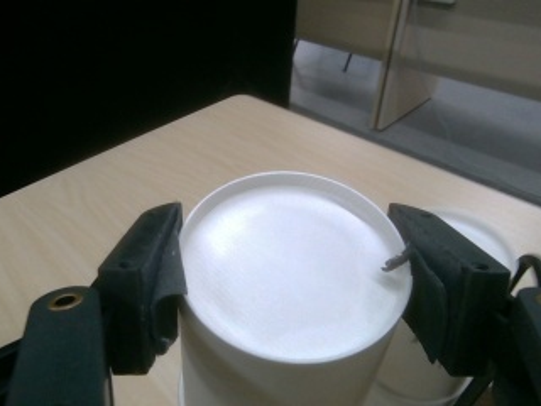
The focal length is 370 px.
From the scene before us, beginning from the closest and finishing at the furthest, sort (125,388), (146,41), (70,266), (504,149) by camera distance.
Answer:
1. (125,388)
2. (70,266)
3. (146,41)
4. (504,149)

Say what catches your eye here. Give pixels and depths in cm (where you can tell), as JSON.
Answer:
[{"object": "pale cup", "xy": [475, 232]}, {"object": "white cup", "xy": [289, 279], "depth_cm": 8.4}]

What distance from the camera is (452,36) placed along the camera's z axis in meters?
1.497

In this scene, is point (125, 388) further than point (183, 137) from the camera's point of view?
No

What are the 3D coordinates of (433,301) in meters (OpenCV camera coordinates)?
(0.034, 0.021, 0.079)

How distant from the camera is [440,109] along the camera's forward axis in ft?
6.740

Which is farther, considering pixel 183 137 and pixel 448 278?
pixel 183 137

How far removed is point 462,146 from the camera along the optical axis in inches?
69.50

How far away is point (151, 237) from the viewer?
79mm

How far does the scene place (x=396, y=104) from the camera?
1869 mm

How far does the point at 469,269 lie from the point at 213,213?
0.058 metres

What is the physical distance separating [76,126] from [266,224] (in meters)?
0.908

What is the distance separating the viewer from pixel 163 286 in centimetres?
7.4

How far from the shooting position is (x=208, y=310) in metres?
0.077

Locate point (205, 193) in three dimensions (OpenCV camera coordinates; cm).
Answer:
(-7.9, -1.1, 44.3)

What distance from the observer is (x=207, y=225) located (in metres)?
0.092

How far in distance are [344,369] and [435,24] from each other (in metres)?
1.754

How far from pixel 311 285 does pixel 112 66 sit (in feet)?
3.101
